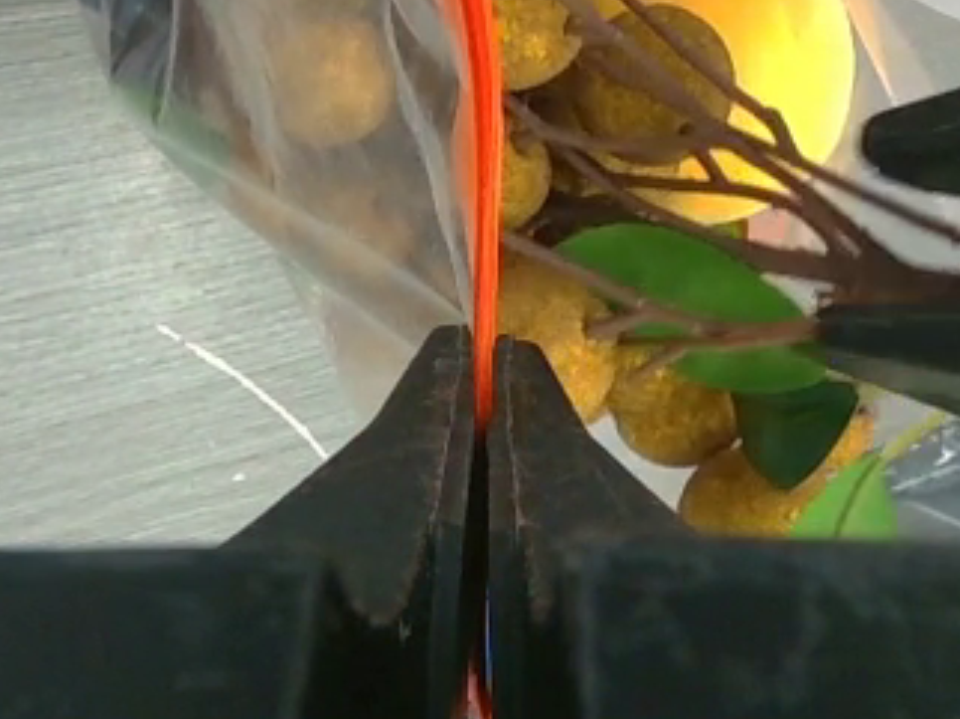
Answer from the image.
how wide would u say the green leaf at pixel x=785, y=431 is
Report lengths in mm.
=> 16
